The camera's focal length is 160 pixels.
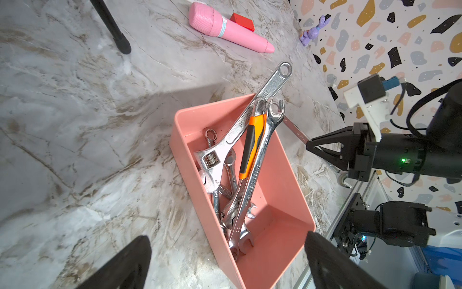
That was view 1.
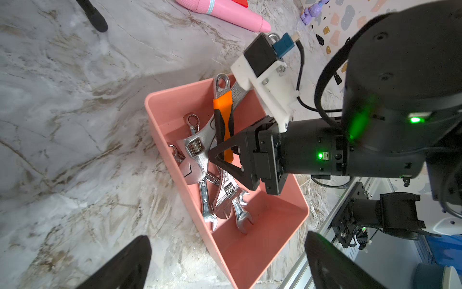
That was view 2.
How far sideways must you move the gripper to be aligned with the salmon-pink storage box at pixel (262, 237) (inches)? Right by 2.0 in
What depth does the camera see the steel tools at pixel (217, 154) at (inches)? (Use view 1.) About 9.9 in
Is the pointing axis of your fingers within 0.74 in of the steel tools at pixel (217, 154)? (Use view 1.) No
